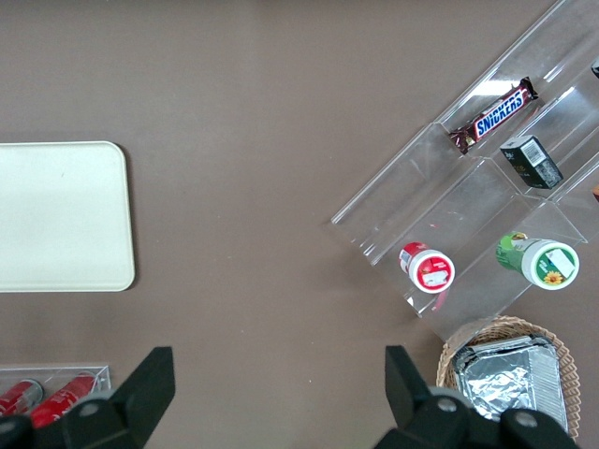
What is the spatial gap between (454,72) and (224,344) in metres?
0.589

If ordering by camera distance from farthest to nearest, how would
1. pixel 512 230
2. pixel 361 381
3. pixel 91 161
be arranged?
pixel 361 381
pixel 91 161
pixel 512 230

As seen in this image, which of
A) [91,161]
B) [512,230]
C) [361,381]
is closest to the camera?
[512,230]

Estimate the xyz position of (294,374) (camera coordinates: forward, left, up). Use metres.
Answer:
(0.661, 0.019, -0.272)

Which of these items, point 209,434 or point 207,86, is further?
point 209,434

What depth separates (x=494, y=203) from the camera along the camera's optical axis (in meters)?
0.607

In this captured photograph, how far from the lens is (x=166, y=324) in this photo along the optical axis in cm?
65.4

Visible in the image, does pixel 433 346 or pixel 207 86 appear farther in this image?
pixel 433 346

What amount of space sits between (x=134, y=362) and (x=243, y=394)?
20.5 cm

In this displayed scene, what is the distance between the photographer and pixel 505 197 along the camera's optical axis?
1.987 feet

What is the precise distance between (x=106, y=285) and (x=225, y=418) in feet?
1.044

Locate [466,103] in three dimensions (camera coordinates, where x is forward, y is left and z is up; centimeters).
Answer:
(57.8, -25.0, 18.4)

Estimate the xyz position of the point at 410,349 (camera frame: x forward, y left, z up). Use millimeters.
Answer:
(648, -183, -223)

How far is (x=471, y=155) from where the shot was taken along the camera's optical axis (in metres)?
0.590

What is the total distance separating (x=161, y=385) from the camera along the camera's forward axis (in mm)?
127

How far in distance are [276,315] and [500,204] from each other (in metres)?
0.416

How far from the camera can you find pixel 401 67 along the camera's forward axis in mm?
579

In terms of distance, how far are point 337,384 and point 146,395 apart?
1.974 ft

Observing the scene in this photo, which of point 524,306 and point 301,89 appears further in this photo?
point 524,306

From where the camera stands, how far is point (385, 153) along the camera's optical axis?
59.8cm

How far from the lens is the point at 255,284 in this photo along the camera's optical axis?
63.8 centimetres

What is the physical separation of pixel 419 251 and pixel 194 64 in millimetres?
446

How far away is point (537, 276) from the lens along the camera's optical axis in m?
0.396
